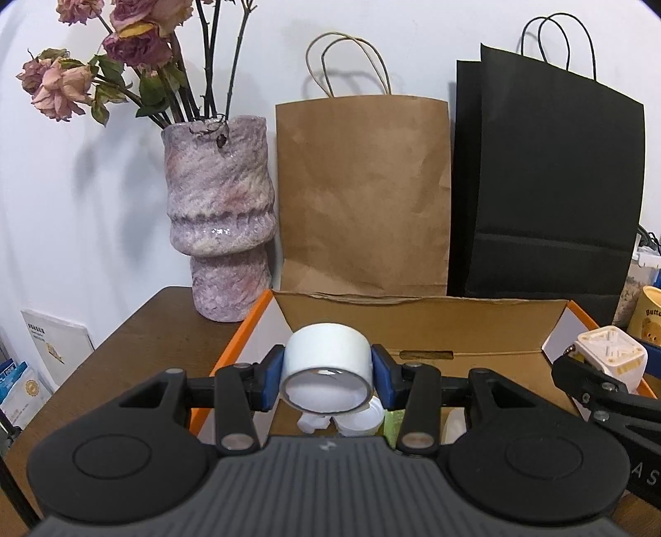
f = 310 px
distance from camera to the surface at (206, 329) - 35.5 cm
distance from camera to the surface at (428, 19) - 28.2 cm
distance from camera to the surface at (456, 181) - 33.1 cm
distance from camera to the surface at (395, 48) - 30.8 cm
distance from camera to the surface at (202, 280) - 35.0 cm
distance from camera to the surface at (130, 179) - 42.5 cm
